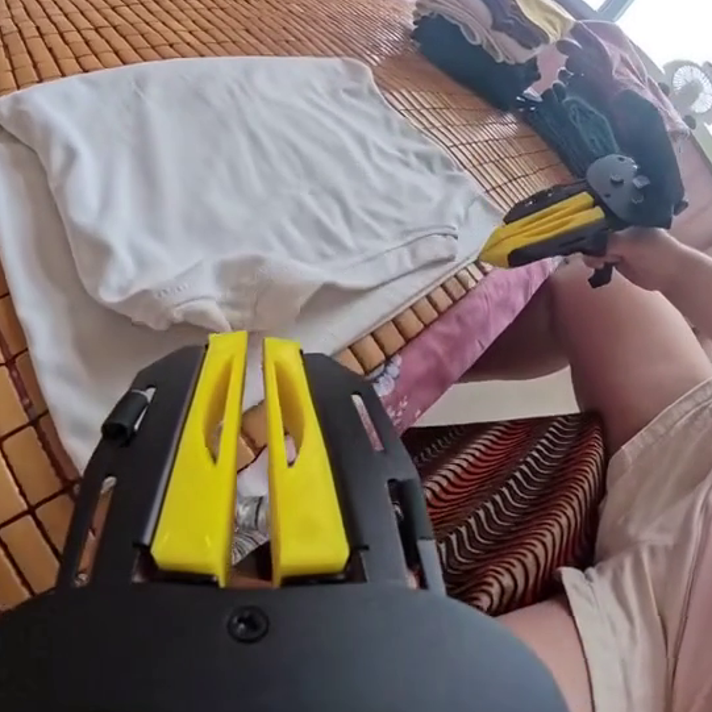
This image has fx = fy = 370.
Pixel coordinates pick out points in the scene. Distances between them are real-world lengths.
the point at <432, 36> → the point at <420, 334> length: 687 millimetres
depth at the point at <219, 157>: 246 millimetres
distance from camera to the point at <496, 354>: 596 millimetres
range to the point at <24, 325>: 138 millimetres
the point at <241, 128> depth (from camera): 265 millimetres
the point at <432, 36> distance to camera: 576 millimetres
